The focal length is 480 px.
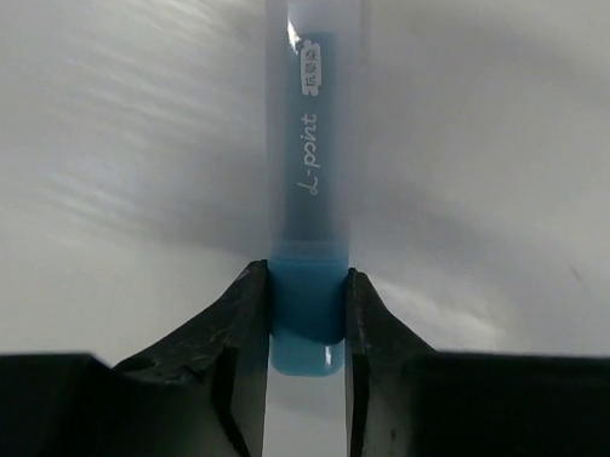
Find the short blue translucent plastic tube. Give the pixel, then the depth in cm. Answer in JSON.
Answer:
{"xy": [311, 160], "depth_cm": 12.3}

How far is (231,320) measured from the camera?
0.098m

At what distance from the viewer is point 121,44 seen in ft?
0.444

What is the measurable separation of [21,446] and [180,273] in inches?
5.17

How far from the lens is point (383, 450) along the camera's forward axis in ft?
0.185

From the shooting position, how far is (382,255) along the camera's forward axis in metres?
0.164

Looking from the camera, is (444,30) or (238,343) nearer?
(238,343)

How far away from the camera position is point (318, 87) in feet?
0.388

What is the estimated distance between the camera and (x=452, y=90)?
14.4cm

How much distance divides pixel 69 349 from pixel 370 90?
0.136m

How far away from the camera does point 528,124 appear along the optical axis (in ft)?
0.491

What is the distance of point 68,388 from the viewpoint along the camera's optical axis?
0.038m

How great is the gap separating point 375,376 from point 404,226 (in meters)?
0.100

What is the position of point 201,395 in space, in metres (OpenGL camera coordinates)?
(-0.014, -0.022, -0.064)

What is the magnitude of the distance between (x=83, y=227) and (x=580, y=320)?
18.3cm

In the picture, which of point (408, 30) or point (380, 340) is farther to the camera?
point (408, 30)

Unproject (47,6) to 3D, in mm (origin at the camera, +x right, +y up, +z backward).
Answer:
(-70, 60, -131)

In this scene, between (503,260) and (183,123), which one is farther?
(503,260)
